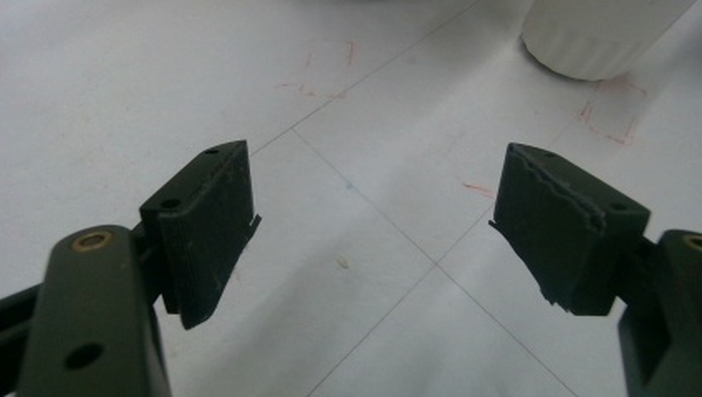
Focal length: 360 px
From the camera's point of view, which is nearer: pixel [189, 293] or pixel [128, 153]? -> pixel [189, 293]
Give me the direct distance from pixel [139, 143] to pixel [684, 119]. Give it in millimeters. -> 272 mm
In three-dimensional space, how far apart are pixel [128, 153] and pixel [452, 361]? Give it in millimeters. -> 163 mm
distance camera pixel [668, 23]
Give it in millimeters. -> 160 mm
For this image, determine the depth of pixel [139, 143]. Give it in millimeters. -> 167 mm
